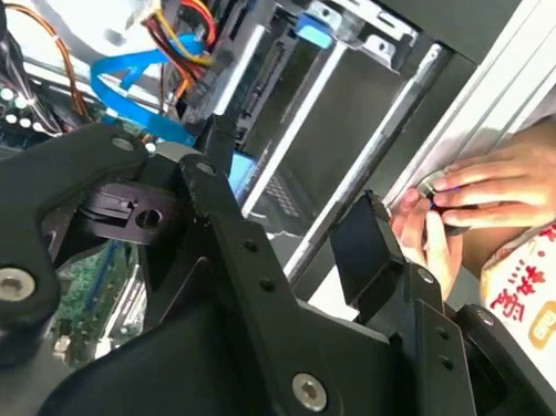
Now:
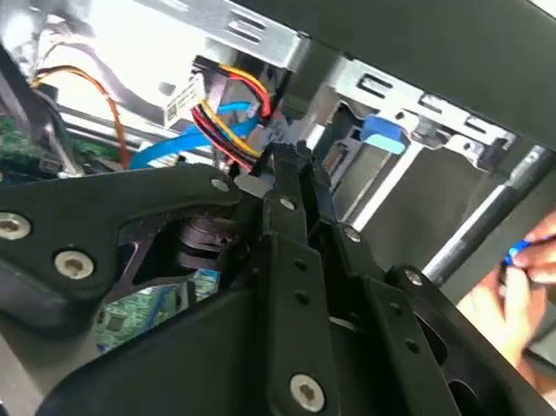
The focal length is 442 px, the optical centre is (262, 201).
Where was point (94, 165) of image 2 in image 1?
[47, 93]
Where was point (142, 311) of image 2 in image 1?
[89, 272]
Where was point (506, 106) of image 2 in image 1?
[408, 0]
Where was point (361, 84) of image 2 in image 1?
out of view
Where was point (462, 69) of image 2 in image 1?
out of view
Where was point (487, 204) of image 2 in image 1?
[401, 100]
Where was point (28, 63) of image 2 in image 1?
out of view
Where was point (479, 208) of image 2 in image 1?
[394, 105]
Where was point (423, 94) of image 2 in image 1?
out of view
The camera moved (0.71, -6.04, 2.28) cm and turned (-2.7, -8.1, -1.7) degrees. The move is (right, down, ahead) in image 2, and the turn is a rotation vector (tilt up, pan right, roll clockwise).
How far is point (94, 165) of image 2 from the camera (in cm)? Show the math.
Match in image 1: (47, 93)
Lens distortion: small
Without the rotation = (47, 93) rotated by (2.7, 8.1, 1.7) degrees = (121, 72)
Disparity in y = 72 - 165 = -93 px
Pixels from centre = 72 - 201 = -129 px
Depth = (focal length * move down - pixels from centre * move ahead) / disparity = (442 * (-6.04) - (-129) * 2.28) / (-93) = (-2669.68 - (-294.12)) / (-93) = -2375.56 / (-93) = 25.5 cm
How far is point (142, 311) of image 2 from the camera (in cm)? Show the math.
Match in image 1: (89, 272)
Lens distortion: small
Without the rotation = (89, 272) rotated by (2.7, 8.1, 1.7) degrees = (157, 244)
Disparity in y = 244 - 311 = -67 px
Pixels from centre = 244 - 201 = 43 px
Depth = (focal length * move down - pixels from centre * move ahead) / disparity = (442 * (-6.04) - 43 * 2.28) / (-67) = (-2669.68 - 98.04) / (-67) = -2767.72 / (-67) = 41.3 cm
